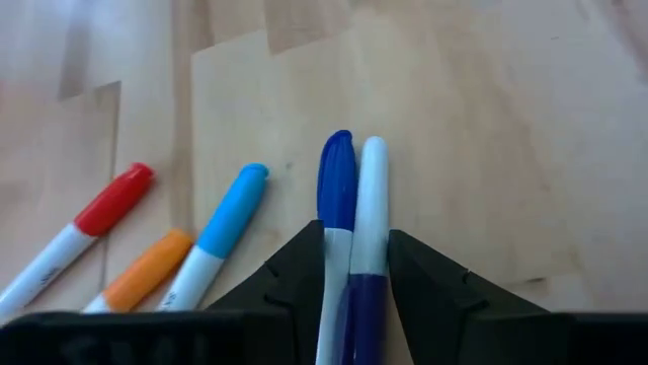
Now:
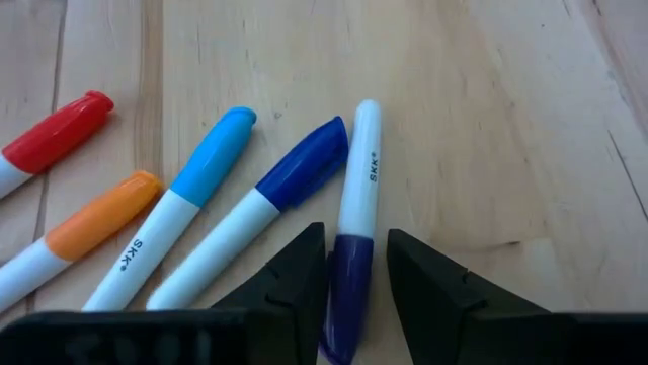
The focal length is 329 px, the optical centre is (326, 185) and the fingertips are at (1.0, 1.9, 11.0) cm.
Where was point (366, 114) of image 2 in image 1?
[371, 148]
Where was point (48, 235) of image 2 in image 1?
[106, 290]
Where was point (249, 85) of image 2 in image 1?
[264, 141]
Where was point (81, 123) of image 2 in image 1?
[129, 190]
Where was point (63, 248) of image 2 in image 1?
[115, 302]
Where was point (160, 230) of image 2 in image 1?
[190, 283]
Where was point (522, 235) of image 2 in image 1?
[547, 271]
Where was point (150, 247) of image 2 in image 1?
[182, 299]
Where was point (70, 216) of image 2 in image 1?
[121, 272]
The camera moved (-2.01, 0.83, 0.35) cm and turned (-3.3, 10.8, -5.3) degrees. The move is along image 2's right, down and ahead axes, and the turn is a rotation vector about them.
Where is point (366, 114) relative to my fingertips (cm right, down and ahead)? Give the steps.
Same point in image 1: (371, 148)
Lens distortion: small
With the camera's turn undone = (371, 148) rotated by (3.3, -10.8, 5.3) degrees = (313, 131)
Disparity in x = 313 - 366 = -53 px
Pixels from centre = 313 - 326 = -13 px
Depth = (focal length · move right - pixels from centre · move ahead) / disparity = (329 · (-2.01) - (-13) · 0.35) / (-53) = (-661.29 - (-4.55)) / (-53) = -656.74 / (-53) = 12.4 cm
Right of the camera = (x - centre x) · depth / focal length = (366 - 326) · 12.4 / 329 = 1.5 cm
Down from the camera = (y - centre y) · depth / focal length = (114 - 185) · 12.4 / 329 = -2.7 cm
Offset = (right, down, depth) - fingertips = (1.5, -2.7, 12.4) - (1.0, 1.9, 11.0) = (0.5, -4.6, 1.4) cm
Between the fingers? no
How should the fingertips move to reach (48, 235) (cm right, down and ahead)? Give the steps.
Same point in image 1: (106, 290)
Lens distortion: small
With the camera's turn undone = (106, 290) rotated by (3.3, -10.8, 5.3) degrees = (-3, 258)
Disparity in x = -3 - 48 = -51 px
Pixels from centre = -3 - 326 = -329 px
Depth = (focal length · move right - pixels from centre · move ahead) / disparity = (329 · (-2.01) - (-329) · 0.35) / (-51) = (-661.29 - (-115.15)) / (-51) = -546.14 / (-51) = 10.7 cm
Right of the camera ≈ -9.2 cm
Down from the camera ≈ 1.7 cm
Offset = (right, down, depth) - fingertips = (-9.2, 1.7, 10.7) - (1.0, 1.9, 11.0) = (-10.2, -0.2, -0.3) cm
Between the fingers? no
